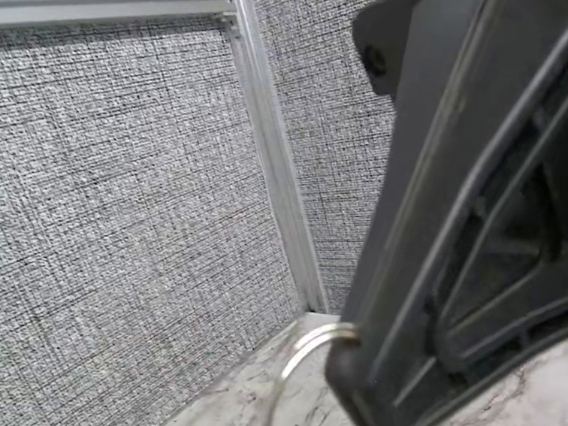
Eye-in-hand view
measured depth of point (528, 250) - 0.11 meters.
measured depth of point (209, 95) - 0.82 meters.
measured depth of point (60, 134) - 0.66 meters.
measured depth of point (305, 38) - 0.80 meters.
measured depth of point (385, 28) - 0.13 meters.
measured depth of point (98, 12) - 0.67 meters.
